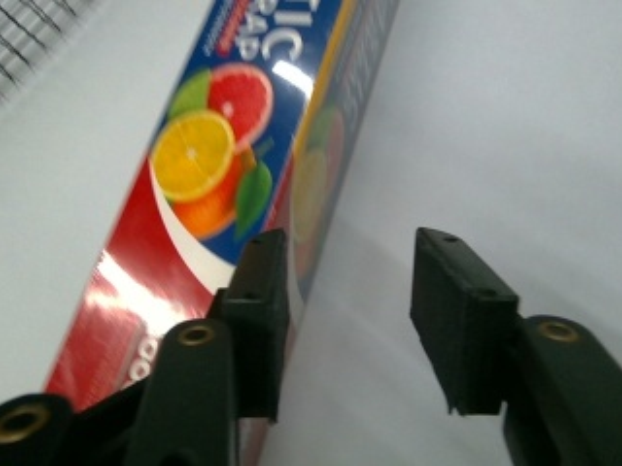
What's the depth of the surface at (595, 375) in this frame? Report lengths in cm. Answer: Around 5.8 cm.
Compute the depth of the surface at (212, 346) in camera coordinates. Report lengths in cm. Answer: It's roughly 6.5 cm from the lens.
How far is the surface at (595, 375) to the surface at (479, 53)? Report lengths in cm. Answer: It comes to 17.2 cm.
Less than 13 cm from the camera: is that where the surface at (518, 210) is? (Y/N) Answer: N
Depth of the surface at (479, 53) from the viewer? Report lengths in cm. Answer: 19.1 cm.
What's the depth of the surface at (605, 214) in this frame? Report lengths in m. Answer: I'd say 0.158 m.
